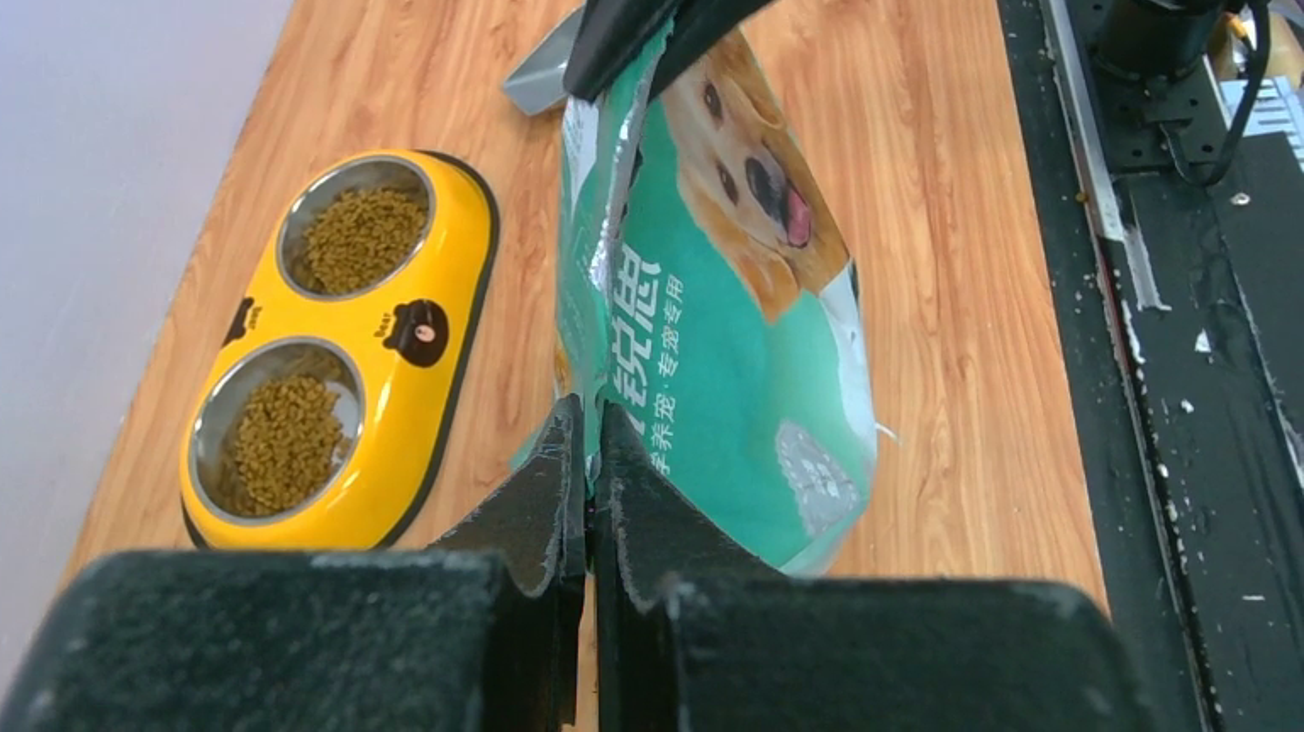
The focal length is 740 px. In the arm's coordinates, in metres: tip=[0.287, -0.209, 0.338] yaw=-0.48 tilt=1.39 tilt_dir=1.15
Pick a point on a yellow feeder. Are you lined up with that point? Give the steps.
Yellow feeder: at (377, 341)
Where the gripper would land if lowered straight down: (752, 615)
Error right in the image: about -0.242 m
Error up in the image: about 0.184 m
Image right, in the arm's axes = (cos(yaw), sin(yaw)) = (cos(-0.48), sin(-0.48)) = (0.887, -0.462)
Image up, in the arm's axes = (-sin(yaw), cos(yaw)) = (0.462, 0.887)
Move = error right * image right + error up * image up = -0.242 * (0.887, -0.462) + 0.184 * (0.462, 0.887) = (-0.130, 0.275) m
New position = tip + move = (0.287, -0.209) + (-0.130, 0.275) = (0.157, 0.066) m
Distance to move = sqrt((-0.130)^2 + 0.275^2) = 0.304 m
Lined up (within 0.02 m)? 0.304 >= 0.02, so no
